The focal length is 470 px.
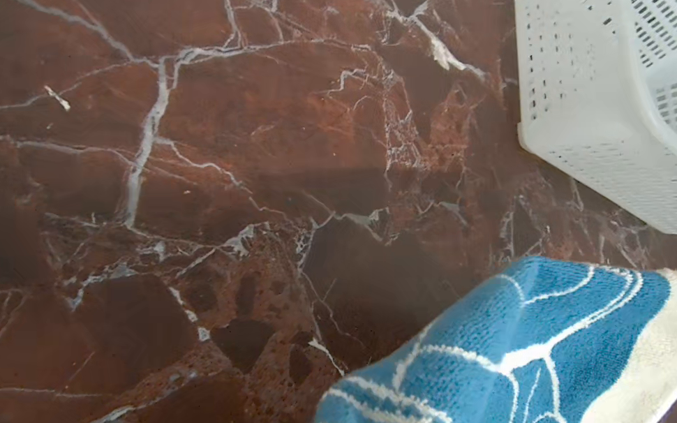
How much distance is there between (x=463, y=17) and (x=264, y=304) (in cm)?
30.3

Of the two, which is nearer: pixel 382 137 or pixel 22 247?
pixel 22 247

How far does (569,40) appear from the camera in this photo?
38.0 cm

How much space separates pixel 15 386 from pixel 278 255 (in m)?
0.12

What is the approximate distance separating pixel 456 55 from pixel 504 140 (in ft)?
0.25

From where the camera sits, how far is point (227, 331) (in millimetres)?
213

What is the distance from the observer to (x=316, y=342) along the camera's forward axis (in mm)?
242

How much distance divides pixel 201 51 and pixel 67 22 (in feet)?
0.20

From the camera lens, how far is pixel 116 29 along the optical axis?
0.22 meters

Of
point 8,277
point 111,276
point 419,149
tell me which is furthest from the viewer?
point 419,149

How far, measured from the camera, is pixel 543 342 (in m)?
0.25

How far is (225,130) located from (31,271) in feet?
0.36

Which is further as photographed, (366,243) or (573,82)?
(573,82)

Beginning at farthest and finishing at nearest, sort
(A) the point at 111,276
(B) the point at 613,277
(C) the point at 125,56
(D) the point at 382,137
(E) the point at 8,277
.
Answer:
(D) the point at 382,137 > (B) the point at 613,277 > (C) the point at 125,56 > (A) the point at 111,276 > (E) the point at 8,277

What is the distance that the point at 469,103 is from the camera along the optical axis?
390 millimetres

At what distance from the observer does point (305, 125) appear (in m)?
0.28

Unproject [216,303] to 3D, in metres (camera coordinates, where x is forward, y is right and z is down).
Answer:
(0.213, -0.057, 0.041)

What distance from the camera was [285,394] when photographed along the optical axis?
8.79 inches

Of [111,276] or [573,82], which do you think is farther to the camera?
[573,82]

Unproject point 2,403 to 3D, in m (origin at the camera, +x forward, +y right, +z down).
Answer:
(0.154, -0.119, 0.064)

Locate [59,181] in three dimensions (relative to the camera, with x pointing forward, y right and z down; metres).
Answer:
(0.185, -0.114, -0.011)

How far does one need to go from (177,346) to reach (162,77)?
4.73 inches

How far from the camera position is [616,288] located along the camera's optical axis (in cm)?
25.9
